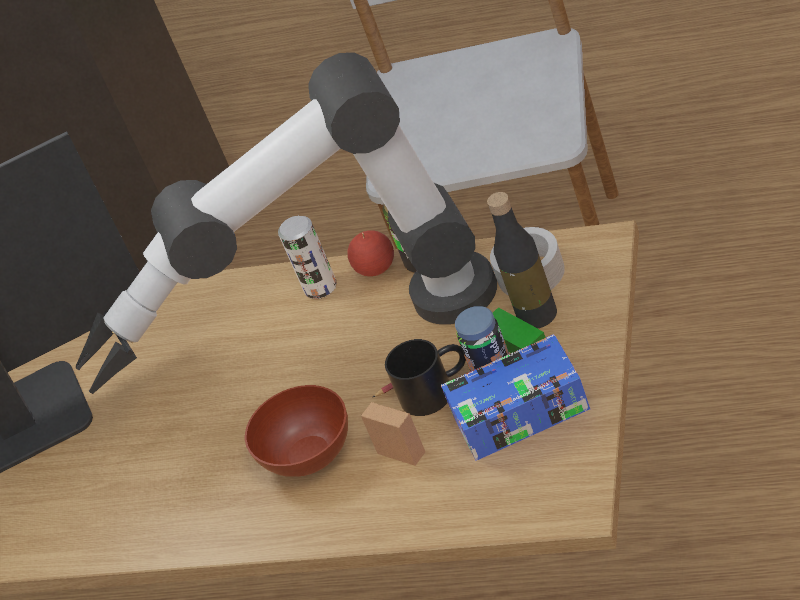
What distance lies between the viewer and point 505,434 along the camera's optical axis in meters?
2.88

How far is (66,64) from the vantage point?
4322 mm

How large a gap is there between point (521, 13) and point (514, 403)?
2.45 meters

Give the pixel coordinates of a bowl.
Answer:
(298, 430)

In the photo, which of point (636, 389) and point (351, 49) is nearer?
point (636, 389)

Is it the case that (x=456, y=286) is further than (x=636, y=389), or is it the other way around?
(x=636, y=389)

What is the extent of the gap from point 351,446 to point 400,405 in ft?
0.31

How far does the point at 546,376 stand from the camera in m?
2.88

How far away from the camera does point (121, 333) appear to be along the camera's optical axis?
116.95 inches

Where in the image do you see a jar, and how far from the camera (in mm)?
(480, 337), 2903 mm

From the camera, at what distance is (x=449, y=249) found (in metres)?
3.02

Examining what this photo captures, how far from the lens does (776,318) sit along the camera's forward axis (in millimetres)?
4194

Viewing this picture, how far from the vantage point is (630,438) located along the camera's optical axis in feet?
13.38

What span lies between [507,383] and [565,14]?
153.8cm

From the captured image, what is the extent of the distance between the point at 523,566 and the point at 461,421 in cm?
112.4

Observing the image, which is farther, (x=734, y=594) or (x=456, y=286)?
(x=734, y=594)

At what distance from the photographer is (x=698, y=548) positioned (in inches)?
151.32

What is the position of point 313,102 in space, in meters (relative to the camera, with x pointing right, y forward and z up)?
(-0.118, 2.873, 0.270)

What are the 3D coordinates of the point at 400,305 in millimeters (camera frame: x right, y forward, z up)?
(1, 3165, -8)
